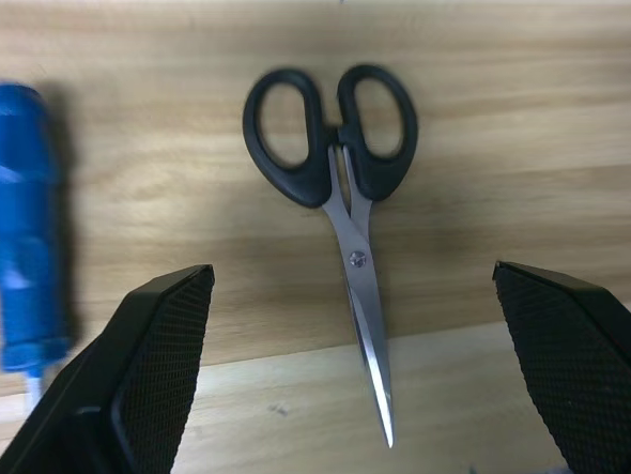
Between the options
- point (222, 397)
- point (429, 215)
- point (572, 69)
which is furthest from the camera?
point (572, 69)

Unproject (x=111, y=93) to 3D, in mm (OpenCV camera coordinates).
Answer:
(-77, -54, 159)

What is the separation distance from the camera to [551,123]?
0.18m

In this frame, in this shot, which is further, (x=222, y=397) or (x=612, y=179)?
(x=612, y=179)

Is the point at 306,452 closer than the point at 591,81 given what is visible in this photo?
Yes

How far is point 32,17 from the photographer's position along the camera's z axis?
16.0 centimetres

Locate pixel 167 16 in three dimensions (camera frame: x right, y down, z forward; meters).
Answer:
(-0.059, -0.088, 0.167)

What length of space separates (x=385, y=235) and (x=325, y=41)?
85mm

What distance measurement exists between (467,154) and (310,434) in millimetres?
126

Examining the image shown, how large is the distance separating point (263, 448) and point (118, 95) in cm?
14.0

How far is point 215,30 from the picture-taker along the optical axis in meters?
0.17

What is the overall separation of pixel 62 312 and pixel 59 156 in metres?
0.06

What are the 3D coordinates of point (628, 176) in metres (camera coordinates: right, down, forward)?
(0.141, -0.027, 0.185)

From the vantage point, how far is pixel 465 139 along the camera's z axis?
17.5 centimetres

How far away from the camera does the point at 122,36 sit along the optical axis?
6.43 inches

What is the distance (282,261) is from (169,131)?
2.57 inches

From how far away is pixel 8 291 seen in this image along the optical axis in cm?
12.9

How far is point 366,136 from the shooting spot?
6.65 inches

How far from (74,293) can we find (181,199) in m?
0.05

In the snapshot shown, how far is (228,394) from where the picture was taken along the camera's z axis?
14.6 centimetres

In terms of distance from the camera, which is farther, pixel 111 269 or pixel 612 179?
pixel 612 179

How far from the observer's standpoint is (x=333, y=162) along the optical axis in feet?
0.53

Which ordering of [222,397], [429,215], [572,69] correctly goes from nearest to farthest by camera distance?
[222,397] < [429,215] < [572,69]
